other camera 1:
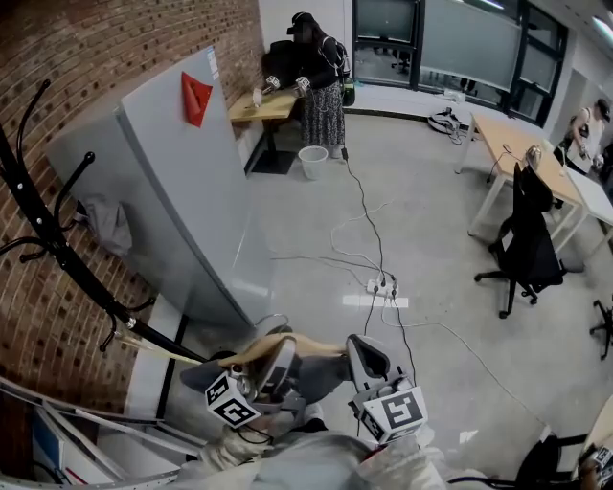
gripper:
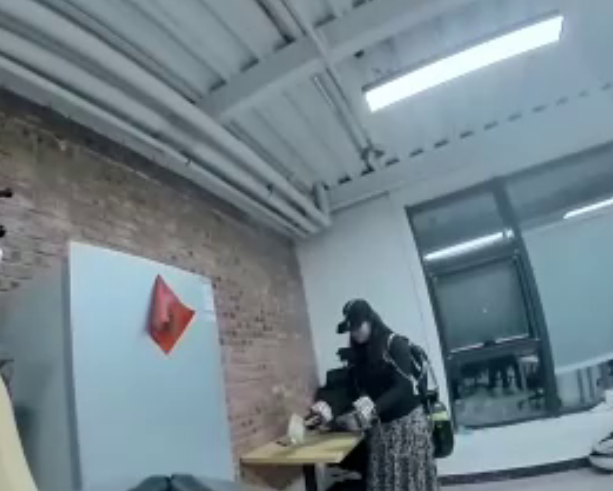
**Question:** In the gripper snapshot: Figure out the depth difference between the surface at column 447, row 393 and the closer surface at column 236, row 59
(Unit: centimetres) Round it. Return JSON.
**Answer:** {"result_cm": 128}

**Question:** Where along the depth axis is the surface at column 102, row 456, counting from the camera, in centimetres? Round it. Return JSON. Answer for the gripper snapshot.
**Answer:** {"result_cm": 51}

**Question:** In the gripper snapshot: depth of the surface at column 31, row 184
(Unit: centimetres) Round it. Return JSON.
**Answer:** {"result_cm": 117}

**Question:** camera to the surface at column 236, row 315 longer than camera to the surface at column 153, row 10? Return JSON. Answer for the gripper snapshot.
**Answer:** {"result": true}

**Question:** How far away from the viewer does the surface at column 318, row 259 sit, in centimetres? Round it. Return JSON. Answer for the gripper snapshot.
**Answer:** {"result_cm": 370}

